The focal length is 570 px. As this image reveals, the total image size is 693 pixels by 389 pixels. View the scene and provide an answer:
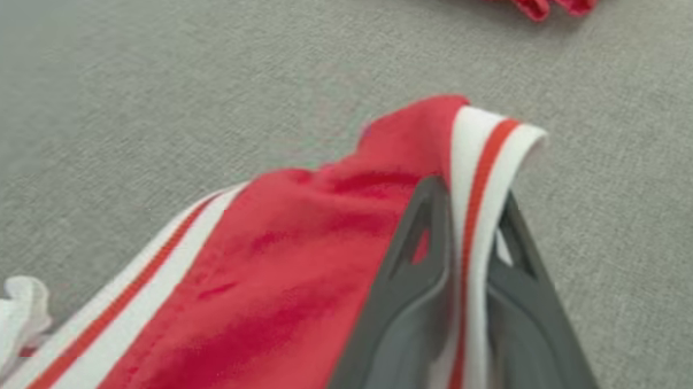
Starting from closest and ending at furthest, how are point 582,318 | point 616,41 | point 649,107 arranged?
point 582,318, point 649,107, point 616,41

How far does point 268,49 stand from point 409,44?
7.3 centimetres

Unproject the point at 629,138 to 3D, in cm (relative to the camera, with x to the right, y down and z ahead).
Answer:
(13.3, -2.7, 24.6)

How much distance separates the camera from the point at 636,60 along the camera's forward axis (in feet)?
0.93

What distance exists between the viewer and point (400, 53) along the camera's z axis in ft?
0.95

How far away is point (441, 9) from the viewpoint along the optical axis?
31.3 centimetres

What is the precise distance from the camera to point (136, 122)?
264 millimetres

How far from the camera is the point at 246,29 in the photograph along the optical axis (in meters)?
0.31

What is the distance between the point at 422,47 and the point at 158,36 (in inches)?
5.47

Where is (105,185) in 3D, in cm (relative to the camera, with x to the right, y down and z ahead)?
(-9.4, -0.4, 24.0)

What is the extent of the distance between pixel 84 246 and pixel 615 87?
0.811 feet

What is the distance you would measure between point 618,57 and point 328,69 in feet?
0.52

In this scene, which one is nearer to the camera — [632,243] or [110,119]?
[632,243]

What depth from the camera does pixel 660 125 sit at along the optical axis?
0.25 m

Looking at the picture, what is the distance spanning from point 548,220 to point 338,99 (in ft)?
0.37

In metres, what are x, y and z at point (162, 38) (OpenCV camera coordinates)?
(-0.095, -0.082, 0.308)

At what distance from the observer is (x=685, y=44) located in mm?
293

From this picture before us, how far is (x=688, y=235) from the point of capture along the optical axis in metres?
0.21

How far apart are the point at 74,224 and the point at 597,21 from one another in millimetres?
282

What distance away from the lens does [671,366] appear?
0.18 meters

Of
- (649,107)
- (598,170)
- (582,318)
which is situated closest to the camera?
(582,318)

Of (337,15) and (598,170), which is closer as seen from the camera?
(598,170)
